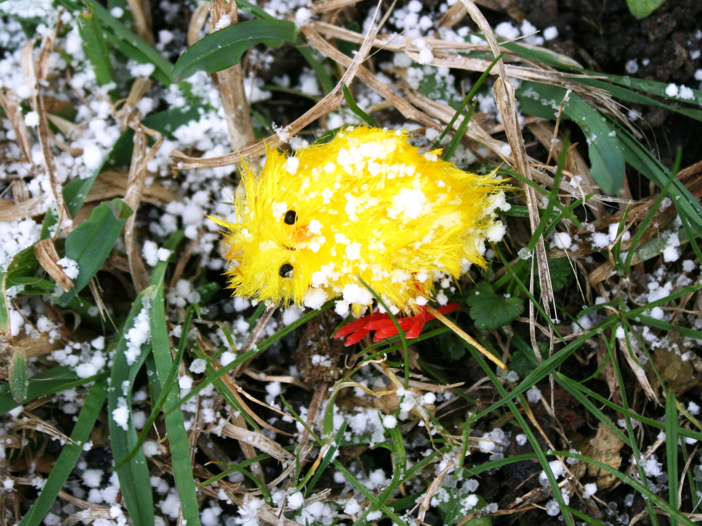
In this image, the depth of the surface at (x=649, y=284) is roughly 18.4 centimetres.
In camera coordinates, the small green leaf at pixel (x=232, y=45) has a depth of 17.1 centimetres.
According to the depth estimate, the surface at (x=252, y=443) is 17.9 centimetres from the camera.
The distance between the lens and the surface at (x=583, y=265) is 18.7 centimetres.
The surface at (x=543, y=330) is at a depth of 17.6 centimetres.
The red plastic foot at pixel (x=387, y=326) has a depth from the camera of 17.2 centimetres.
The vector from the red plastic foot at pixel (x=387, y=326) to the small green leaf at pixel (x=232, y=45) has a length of 6.3 centimetres.
